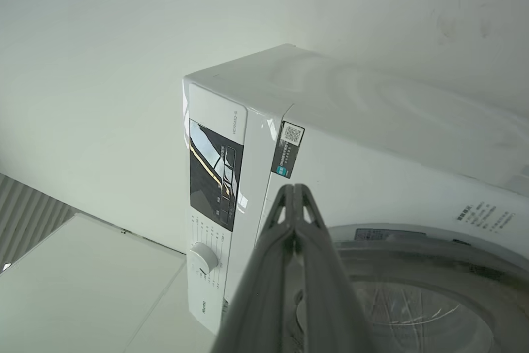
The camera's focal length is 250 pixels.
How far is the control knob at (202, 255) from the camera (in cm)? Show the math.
Physical size ≈ 5.5 cm
Endpoints: (193, 245), (213, 269)
Size in the image = sqrt((213 - 193)^2 + (269 - 245)^2) = 31 px
Depth = focal length * physical size / size in the image = 250 * 5.5 / 31 = 44.4 cm
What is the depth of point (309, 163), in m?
0.281
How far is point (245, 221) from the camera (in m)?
0.363
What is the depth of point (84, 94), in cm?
108.2
